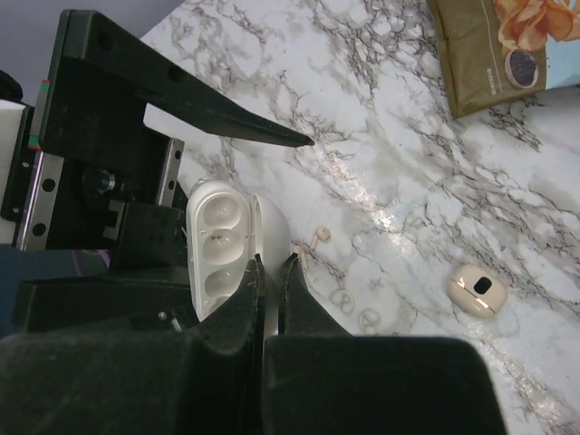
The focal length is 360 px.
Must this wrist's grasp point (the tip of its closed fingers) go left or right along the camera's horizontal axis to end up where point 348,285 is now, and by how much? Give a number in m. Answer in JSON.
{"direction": "right", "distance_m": 0.072}

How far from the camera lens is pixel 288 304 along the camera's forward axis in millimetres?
94

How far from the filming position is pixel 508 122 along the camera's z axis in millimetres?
410

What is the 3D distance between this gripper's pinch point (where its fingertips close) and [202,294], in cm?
3.4

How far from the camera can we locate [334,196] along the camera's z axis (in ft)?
1.472

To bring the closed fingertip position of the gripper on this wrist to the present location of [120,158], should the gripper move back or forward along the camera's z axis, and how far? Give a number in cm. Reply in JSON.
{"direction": "forward", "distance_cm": 3.1}

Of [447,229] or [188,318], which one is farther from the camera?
[188,318]

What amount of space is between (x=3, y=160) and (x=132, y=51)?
71 mm

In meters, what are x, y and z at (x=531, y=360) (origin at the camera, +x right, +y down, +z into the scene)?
(0.239, 0.141, 0.351)

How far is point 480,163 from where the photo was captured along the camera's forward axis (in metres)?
0.408

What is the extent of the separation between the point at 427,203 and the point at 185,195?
1.074 ft

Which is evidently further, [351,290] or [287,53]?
[287,53]

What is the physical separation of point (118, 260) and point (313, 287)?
273mm

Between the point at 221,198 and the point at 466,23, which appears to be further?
the point at 466,23

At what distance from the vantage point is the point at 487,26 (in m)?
0.403

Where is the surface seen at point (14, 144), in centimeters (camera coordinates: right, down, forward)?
(-11.7, -3.2, 14.8)

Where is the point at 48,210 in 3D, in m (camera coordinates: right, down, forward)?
(-0.110, -0.004, 0.159)

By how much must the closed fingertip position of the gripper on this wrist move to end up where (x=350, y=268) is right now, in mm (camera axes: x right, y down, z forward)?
(75, 39, 273)

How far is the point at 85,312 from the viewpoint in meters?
0.157

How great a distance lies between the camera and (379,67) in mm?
473

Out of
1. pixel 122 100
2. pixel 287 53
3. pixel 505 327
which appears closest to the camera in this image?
pixel 122 100

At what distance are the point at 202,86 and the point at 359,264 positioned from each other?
298 mm

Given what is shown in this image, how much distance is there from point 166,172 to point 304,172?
26.4 cm

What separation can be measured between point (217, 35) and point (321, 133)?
0.841 feet

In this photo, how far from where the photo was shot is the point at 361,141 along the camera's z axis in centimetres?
45.6

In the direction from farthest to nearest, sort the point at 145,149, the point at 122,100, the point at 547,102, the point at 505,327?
1. the point at 547,102
2. the point at 505,327
3. the point at 145,149
4. the point at 122,100

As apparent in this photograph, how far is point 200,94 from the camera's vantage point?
0.177 m
